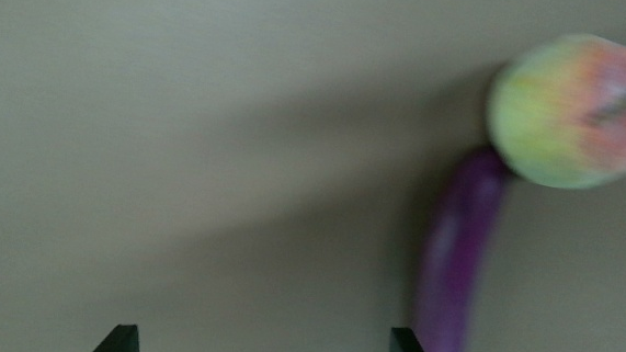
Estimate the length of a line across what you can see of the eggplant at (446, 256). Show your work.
Physical span ≈ 3.4 cm
Opposite edges: (424, 251), (479, 265)
Span in pixels = √((479 - 424)² + (265 - 251)²) = 57 px
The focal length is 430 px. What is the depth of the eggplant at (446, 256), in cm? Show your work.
Depth = focal length · physical span / span in pixels = 430 · 3.4 / 57 = 25.6 cm
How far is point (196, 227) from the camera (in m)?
0.29
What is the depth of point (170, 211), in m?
0.29
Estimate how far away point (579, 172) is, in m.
0.21
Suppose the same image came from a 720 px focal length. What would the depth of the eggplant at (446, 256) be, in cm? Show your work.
Depth = focal length · physical span / span in pixels = 720 · 3.4 / 57 = 42.9 cm
